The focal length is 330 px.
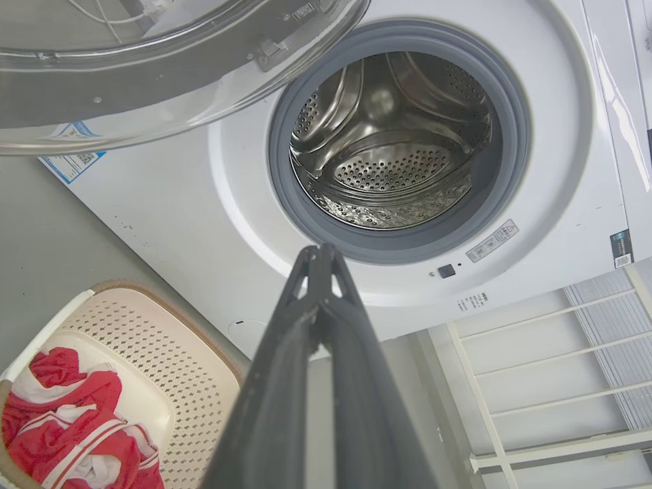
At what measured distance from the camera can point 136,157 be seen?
0.475m

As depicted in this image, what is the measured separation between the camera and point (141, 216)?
0.538 metres

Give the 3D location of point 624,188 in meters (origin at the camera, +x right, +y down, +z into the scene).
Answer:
(0.388, -0.073, 0.421)

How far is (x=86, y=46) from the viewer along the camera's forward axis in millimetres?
225

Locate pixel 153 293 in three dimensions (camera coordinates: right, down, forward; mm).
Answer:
(-236, 66, 456)

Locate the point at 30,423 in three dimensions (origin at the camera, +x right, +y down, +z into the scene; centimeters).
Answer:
(-31.6, 19.2, 34.5)

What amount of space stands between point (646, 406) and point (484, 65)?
1.854 m

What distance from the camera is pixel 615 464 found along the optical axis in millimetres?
1394

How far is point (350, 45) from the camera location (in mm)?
376

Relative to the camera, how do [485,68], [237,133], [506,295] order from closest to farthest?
[485,68], [237,133], [506,295]

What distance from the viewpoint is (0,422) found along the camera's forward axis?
274 mm

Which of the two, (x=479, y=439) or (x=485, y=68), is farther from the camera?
(x=479, y=439)

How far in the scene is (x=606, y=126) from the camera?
382 mm

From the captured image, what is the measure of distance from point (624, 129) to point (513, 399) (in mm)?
1725

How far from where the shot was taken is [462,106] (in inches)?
28.17

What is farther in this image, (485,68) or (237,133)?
(237,133)

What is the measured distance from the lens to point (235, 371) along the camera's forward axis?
52.6 centimetres

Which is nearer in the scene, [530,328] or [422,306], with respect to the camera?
[422,306]

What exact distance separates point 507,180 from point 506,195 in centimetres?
2.5

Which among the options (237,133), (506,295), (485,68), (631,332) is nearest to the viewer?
(485,68)

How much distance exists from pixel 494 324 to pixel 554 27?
1813 millimetres

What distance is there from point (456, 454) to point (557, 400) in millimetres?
563

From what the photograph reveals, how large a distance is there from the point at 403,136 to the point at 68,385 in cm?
77.0
